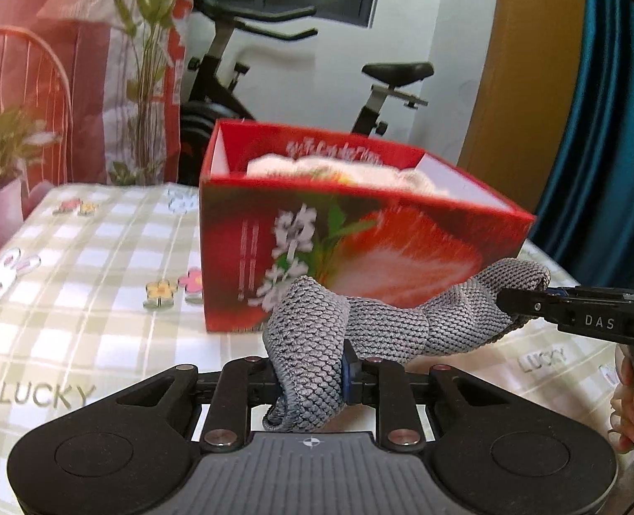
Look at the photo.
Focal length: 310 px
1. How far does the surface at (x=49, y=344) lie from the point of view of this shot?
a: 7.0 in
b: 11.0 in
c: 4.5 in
a
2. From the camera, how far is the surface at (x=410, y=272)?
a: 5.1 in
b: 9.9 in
b
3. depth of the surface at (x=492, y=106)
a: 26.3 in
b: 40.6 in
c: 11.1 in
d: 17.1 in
a
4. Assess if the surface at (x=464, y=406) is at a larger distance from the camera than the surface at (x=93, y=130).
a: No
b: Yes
a
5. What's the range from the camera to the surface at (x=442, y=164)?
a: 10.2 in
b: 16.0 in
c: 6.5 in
b
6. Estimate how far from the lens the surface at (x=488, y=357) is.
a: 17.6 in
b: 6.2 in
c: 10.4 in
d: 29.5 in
c
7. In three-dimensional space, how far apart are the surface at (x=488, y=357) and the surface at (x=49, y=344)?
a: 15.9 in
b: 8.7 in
a
